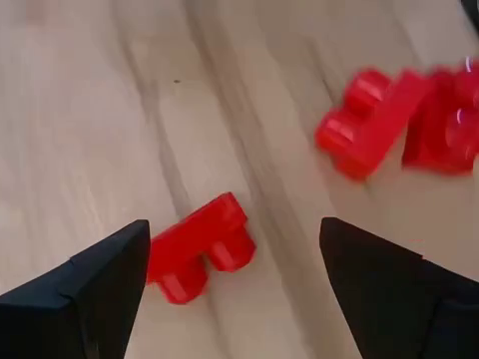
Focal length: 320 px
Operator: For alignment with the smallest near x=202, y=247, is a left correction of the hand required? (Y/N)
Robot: Y
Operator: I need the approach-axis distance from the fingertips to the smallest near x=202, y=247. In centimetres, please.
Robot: About 5.5 cm along the axis.
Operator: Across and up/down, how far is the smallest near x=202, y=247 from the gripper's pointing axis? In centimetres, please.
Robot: The gripper should go 1.1 cm to the left and 3.7 cm down.
